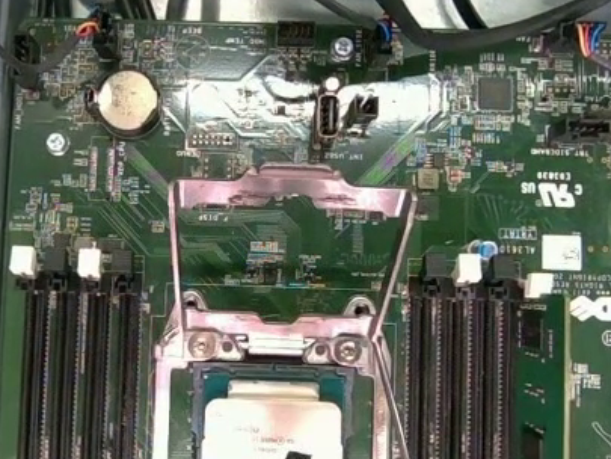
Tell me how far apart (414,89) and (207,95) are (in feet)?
0.230

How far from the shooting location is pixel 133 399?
7.37 inches

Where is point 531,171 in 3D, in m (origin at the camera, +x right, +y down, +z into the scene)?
(0.075, -0.019, 0.210)

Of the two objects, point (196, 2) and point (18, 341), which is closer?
point (18, 341)

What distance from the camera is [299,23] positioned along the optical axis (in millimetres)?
204

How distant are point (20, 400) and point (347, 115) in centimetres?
14.2

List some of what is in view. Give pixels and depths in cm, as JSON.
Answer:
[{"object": "green motherboard", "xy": [483, 136], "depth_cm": 21.0}, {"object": "shiny hinged metal plate", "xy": [294, 249], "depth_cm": 20.0}]

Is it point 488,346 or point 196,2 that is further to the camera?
point 196,2

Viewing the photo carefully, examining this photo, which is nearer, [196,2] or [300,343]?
[300,343]

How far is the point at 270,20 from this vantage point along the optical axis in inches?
8.70

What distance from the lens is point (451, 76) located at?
8.31 inches

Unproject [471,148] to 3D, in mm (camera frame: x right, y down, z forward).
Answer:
(55, -27, 209)

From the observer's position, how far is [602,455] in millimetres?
203

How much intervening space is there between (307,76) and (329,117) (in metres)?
0.023

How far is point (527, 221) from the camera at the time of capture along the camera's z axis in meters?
0.209

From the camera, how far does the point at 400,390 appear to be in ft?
0.645

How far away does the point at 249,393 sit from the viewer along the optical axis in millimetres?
187

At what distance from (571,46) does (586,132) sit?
30 mm
